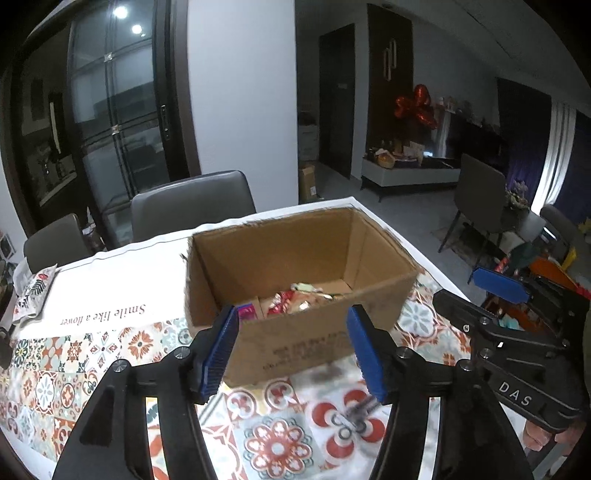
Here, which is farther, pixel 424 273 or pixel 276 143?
pixel 276 143

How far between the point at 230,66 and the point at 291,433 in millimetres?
1406

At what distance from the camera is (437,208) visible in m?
2.198

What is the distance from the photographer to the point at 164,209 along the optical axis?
22.30 inches

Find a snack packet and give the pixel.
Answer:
(31, 295)

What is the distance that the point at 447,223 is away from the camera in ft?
6.374

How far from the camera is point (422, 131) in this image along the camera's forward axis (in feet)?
7.235

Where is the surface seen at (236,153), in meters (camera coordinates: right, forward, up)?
(-0.326, 1.195, 0.562)

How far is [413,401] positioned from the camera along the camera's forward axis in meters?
0.053

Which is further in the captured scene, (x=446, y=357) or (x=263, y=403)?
(x=446, y=357)

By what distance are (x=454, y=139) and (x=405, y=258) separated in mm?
3530

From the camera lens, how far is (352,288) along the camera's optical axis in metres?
0.379

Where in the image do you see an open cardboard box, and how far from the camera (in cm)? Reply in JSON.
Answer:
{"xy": [296, 343], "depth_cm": 21.1}

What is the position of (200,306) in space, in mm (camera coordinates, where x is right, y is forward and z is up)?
(-97, 222, -58)

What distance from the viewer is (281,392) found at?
0.252 metres

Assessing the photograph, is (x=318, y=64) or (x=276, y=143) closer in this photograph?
(x=276, y=143)

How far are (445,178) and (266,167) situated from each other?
246.7cm

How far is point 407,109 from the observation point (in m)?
1.916

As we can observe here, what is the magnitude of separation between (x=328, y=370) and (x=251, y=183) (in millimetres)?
1250
